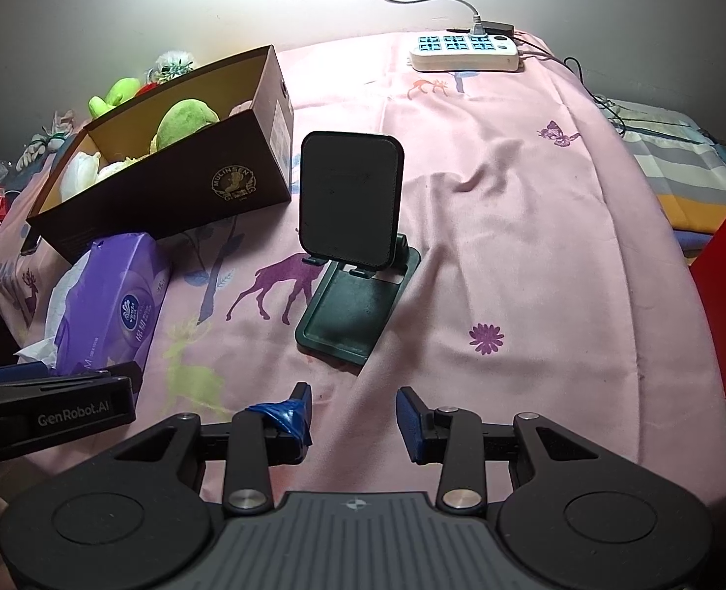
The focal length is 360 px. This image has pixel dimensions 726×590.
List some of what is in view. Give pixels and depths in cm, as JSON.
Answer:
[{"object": "white power strip", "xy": [466, 52], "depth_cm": 44.0}]

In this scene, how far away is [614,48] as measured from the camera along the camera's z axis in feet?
1.700

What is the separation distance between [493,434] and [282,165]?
332 millimetres

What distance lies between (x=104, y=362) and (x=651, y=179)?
0.717 meters

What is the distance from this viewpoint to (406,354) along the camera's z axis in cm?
24.8

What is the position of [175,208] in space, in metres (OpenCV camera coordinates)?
(-0.191, -0.089, 0.335)

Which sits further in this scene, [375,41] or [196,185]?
[375,41]

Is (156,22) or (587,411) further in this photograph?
(156,22)

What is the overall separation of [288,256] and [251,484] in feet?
0.875

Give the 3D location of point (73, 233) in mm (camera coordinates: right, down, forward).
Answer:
(-332, -73, 323)

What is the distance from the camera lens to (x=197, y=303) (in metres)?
0.314

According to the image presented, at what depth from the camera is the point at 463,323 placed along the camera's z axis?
0.860 ft

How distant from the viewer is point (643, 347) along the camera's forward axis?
221mm

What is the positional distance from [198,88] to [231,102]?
53mm

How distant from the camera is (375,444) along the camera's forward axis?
0.734ft

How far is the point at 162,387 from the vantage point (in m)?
0.272

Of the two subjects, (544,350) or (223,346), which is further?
(223,346)

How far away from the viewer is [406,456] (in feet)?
0.716
